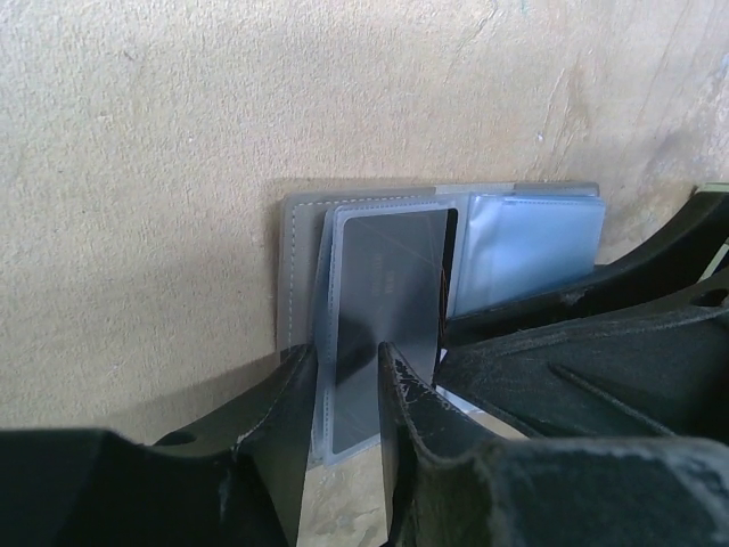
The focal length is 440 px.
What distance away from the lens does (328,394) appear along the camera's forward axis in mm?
154

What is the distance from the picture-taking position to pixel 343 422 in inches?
6.38

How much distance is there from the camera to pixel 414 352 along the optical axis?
0.564 ft

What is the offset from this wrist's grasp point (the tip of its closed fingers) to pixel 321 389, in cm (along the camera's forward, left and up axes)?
(0.4, 0.8, -1.4)

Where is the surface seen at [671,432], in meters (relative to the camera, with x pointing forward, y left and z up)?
(0.128, -0.088, -0.045)

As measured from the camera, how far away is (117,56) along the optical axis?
0.103 metres

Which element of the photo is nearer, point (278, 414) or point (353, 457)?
point (278, 414)

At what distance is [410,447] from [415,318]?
100 mm

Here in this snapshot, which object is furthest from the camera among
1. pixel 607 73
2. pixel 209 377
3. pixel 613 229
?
pixel 613 229

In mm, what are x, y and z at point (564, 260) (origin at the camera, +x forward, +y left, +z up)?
(190, -83, 7)

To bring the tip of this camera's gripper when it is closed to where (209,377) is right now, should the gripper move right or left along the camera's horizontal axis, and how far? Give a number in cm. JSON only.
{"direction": "left", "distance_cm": 4.2}

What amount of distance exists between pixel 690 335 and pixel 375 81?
121 mm

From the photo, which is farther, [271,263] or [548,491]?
[271,263]

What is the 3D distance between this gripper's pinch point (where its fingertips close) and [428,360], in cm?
4.5

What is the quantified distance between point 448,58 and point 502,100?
0.032 metres

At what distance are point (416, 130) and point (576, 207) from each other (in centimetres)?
7.9

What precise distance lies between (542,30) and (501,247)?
87mm

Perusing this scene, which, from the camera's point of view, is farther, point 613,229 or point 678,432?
point 613,229

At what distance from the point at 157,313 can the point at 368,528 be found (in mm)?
139

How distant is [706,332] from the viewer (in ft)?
0.407

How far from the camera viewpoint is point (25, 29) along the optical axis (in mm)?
93

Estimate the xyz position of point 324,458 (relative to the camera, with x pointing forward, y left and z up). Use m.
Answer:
(0.164, 0.017, -0.067)

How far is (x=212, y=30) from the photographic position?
11.2cm

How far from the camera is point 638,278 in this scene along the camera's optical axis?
16.8cm

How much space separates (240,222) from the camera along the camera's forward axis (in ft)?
0.425

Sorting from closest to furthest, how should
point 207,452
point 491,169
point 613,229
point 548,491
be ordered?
point 548,491 → point 207,452 → point 491,169 → point 613,229

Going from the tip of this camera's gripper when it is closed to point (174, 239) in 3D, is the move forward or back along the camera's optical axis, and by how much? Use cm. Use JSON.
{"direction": "back", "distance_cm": 2.7}
